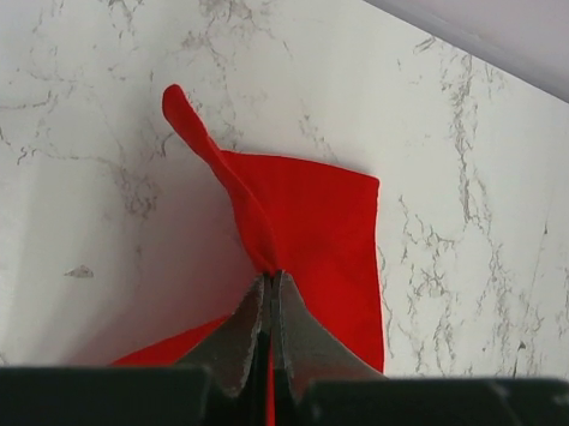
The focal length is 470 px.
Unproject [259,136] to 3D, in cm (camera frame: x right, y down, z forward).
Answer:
(-1.3, -3.9, 23.9)

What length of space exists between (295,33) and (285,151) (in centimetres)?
6.1

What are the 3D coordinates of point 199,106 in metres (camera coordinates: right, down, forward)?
(-0.041, -0.051, 0.225)

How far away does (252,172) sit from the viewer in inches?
9.26

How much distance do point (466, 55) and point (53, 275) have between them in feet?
0.859

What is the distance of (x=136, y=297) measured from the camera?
0.218 metres

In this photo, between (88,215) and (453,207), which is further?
(453,207)

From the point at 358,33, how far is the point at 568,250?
227 mm

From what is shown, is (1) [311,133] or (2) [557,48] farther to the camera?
(2) [557,48]

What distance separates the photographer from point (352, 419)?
3.1cm

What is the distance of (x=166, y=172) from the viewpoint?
22.1 centimetres

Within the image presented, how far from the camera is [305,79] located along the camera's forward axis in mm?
248

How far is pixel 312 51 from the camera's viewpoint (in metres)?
0.248

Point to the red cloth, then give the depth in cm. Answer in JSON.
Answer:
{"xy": [318, 223], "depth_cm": 25.1}

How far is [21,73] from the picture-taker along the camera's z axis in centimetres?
19.3

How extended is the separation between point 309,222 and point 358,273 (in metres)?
0.043

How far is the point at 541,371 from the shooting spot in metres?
0.343

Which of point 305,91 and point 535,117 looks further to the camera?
point 535,117
